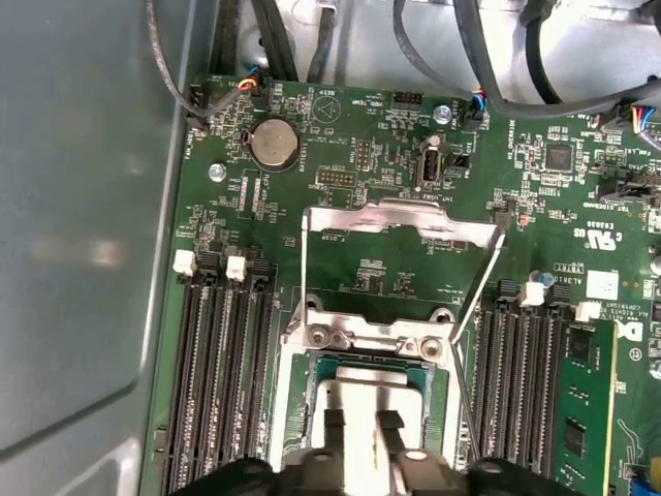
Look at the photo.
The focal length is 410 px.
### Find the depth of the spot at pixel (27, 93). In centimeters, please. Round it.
9

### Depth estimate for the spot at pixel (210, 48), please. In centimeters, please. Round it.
19

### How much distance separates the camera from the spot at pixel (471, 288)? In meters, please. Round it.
0.16

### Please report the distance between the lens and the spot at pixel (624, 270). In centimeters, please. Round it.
17

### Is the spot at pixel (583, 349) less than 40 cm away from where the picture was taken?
Yes.

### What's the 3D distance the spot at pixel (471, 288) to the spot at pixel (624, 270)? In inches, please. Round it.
3

